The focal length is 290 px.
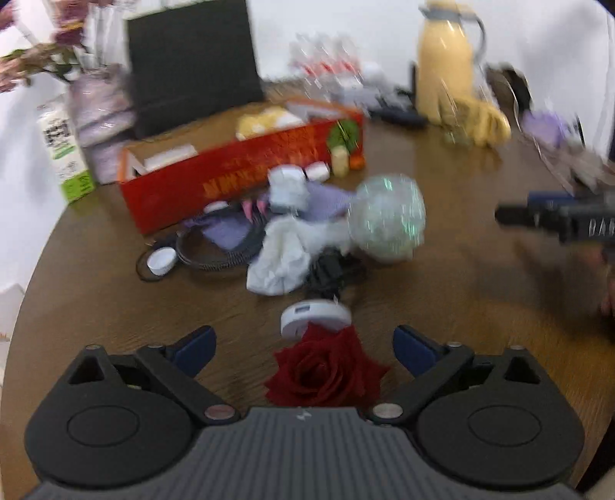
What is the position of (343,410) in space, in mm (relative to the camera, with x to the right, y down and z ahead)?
(9, 36, 60)

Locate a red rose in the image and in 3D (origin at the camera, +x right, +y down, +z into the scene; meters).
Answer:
[324, 375], at (0.009, 0.055, 0.126)

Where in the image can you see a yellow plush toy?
(265, 121)

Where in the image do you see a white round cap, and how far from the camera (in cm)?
(315, 315), 14.0 cm

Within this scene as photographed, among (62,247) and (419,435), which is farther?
(62,247)

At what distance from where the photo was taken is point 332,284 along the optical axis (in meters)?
0.190

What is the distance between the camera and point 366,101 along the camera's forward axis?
24.14 inches

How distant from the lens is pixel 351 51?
2.018 feet

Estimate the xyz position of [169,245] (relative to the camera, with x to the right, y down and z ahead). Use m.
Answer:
(-0.133, -0.011, 0.258)

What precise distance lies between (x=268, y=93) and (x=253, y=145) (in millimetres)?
323

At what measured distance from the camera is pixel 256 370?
0.161 m

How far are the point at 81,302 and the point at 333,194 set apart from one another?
28.8 cm

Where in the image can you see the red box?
(230, 185)

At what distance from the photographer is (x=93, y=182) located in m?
0.479

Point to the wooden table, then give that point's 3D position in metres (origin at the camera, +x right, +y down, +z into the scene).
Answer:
(442, 300), at (0.097, 0.030, 0.186)

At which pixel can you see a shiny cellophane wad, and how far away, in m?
(386, 219), 0.190 m

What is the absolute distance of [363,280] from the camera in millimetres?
210

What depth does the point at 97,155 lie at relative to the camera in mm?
434

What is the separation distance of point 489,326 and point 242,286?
0.184 m

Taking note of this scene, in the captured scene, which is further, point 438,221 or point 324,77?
point 324,77

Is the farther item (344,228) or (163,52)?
(163,52)

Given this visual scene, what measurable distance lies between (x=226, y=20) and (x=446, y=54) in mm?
457

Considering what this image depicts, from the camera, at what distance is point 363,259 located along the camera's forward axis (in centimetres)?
22.5
